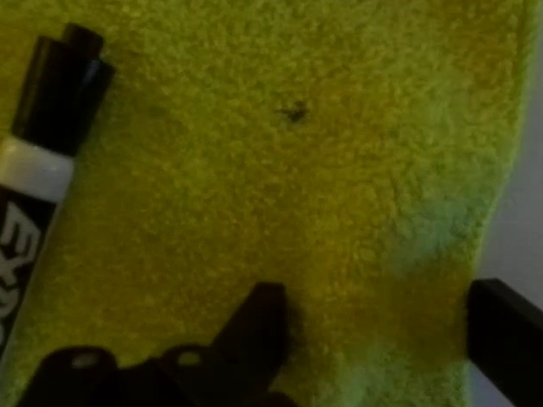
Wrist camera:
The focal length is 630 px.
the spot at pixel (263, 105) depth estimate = 16.0 cm.
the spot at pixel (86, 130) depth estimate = 15.5 cm.
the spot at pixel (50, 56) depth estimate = 14.6 cm.
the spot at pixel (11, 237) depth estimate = 14.9 cm.
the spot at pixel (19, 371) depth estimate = 16.2 cm.
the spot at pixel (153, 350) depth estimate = 16.3 cm.
